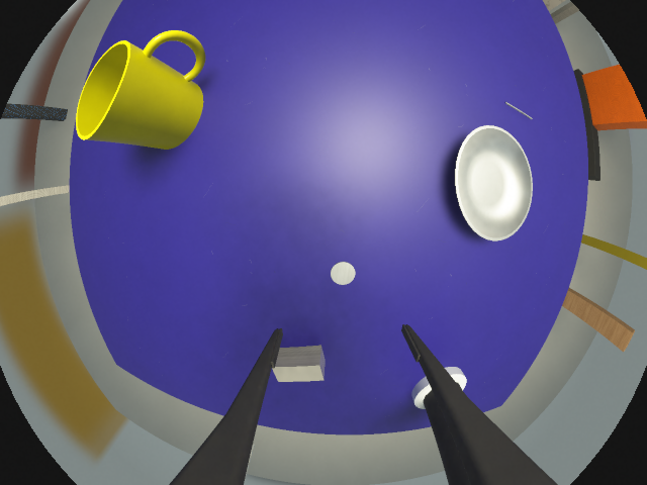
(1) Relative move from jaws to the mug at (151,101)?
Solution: Left by 151 millimeters / up by 162 millimeters / forward by 33 millimeters.
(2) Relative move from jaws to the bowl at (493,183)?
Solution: Right by 176 millimeters / up by 96 millimeters / forward by 92 millimeters.
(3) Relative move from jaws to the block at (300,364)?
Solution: Left by 37 millimeters / down by 104 millimeters / forward by 69 millimeters.
